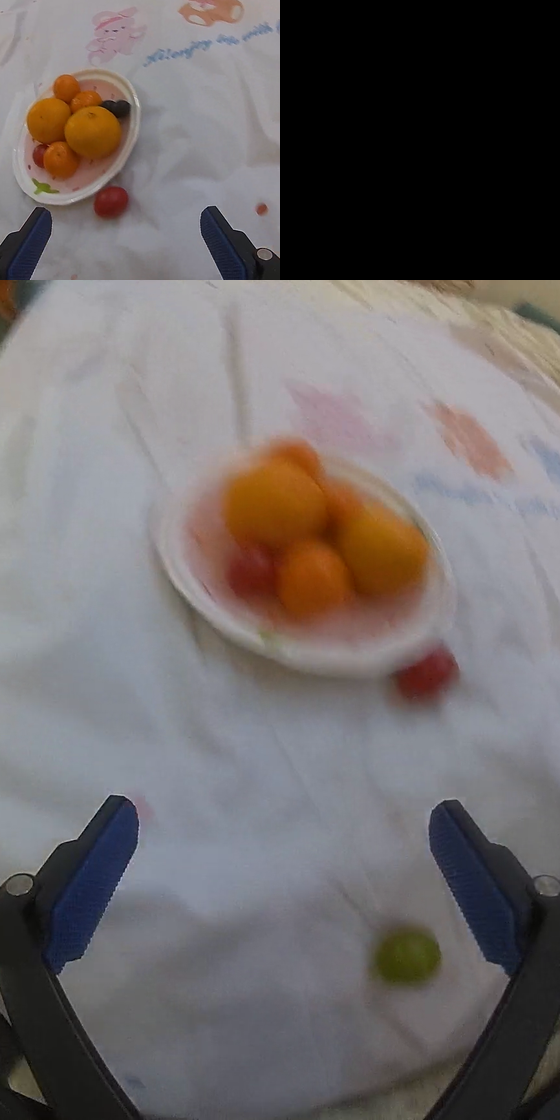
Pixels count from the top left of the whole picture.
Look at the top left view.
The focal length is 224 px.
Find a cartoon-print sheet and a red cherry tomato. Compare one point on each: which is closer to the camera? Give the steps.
Cartoon-print sheet: at (244, 134), depth ≈ 19.8 cm
Red cherry tomato: at (110, 201), depth ≈ 22.0 cm
Compare the depths: 19.8 < 22.0
Closer: cartoon-print sheet
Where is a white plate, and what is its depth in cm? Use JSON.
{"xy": [131, 141], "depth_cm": 23.4}
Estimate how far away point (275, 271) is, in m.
0.06
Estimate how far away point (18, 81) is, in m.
0.40
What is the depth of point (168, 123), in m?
0.24
